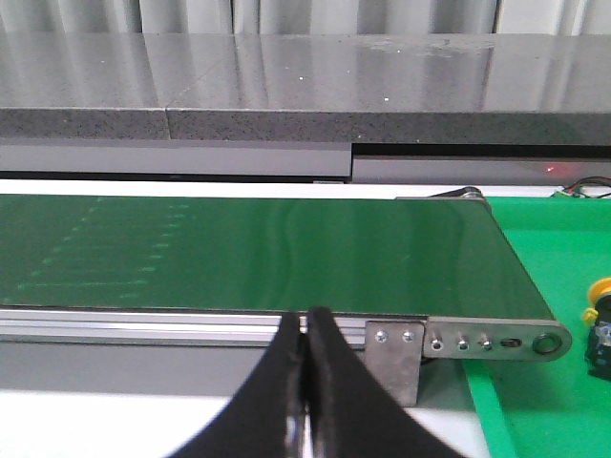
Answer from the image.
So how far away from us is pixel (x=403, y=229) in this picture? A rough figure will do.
Its depth is about 36 cm.
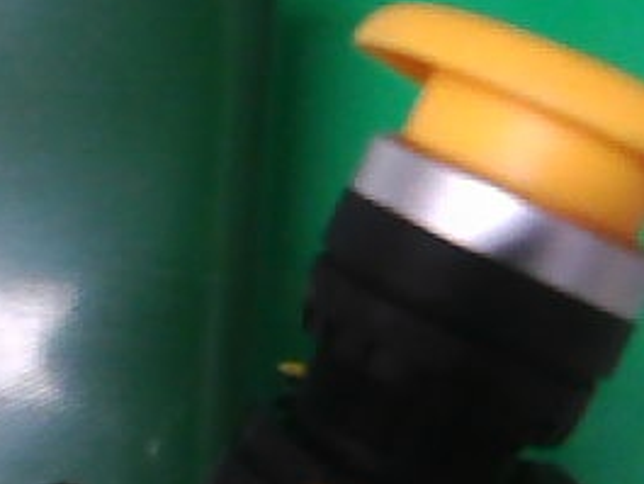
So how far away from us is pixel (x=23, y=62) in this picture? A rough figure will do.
Its depth is about 21 cm.
